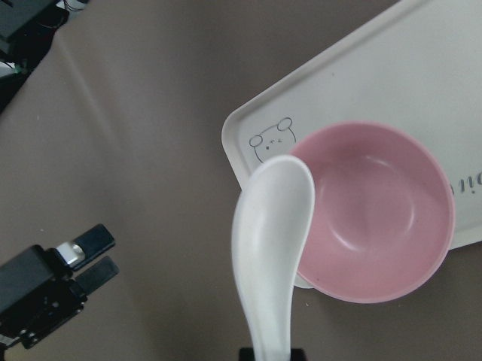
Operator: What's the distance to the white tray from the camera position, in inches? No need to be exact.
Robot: approx. 13 inches
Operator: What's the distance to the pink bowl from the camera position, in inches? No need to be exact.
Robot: approx. 12 inches
